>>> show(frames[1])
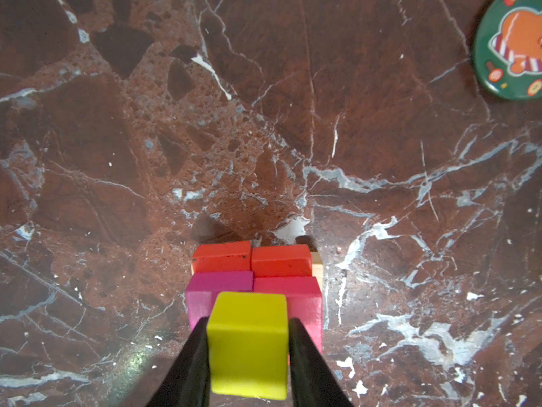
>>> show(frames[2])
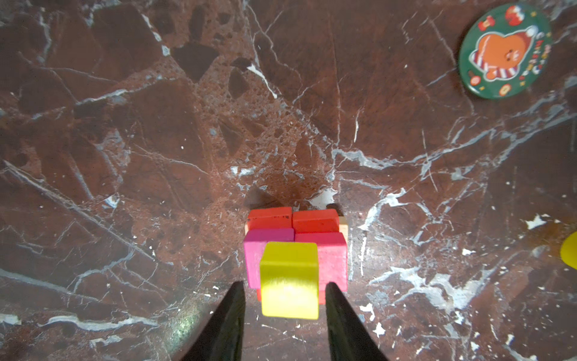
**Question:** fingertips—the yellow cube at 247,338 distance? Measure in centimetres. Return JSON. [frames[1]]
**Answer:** {"result_cm": 1.5}

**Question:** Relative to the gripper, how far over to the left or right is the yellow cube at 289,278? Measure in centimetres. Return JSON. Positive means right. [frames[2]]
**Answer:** {"right_cm": 0.2}

